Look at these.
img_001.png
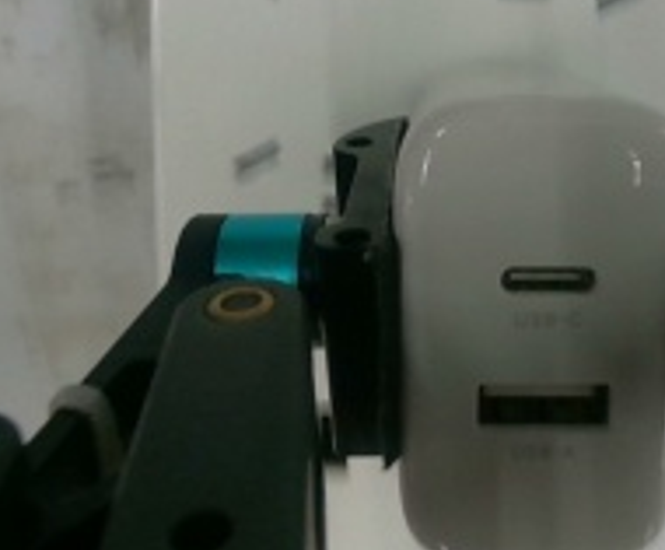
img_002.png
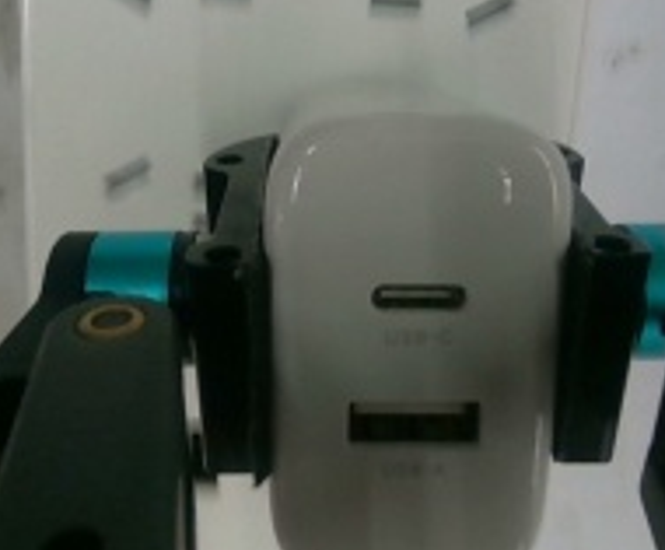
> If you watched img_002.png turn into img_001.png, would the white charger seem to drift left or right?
right
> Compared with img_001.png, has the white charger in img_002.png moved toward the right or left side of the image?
left
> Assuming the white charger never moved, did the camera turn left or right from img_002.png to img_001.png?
left
